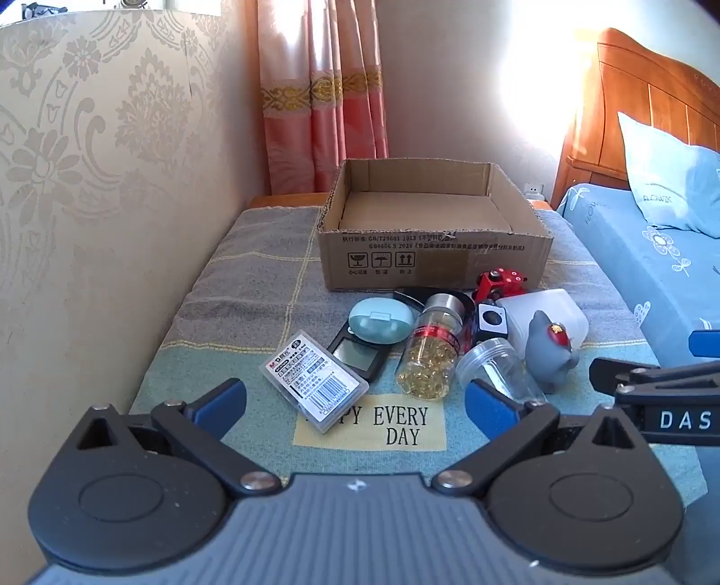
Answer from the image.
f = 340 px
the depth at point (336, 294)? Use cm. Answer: around 37.1 centimeters
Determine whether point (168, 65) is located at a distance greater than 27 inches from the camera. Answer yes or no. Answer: no
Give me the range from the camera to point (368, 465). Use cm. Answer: around 22.8 centimeters
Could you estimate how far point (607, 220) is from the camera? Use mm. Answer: around 740 millimeters
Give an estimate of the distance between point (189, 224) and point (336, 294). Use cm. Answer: around 22.4 centimeters
